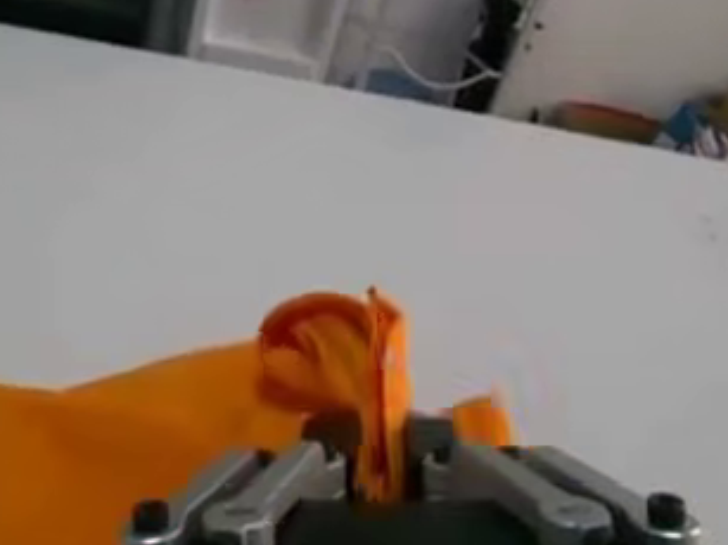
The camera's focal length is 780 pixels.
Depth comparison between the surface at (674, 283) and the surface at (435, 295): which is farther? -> The surface at (674, 283) is farther.
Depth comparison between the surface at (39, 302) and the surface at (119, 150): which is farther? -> The surface at (119, 150) is farther.
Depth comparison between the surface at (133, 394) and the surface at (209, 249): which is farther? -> The surface at (209, 249) is farther.
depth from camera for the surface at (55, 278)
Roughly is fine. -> Close to 355 mm.
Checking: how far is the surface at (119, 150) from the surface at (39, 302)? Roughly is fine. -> Straight line: 145 mm.
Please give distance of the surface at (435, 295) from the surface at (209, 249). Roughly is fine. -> Roughly 126 mm.
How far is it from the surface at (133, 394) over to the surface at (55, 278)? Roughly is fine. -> Looks like 90 mm.
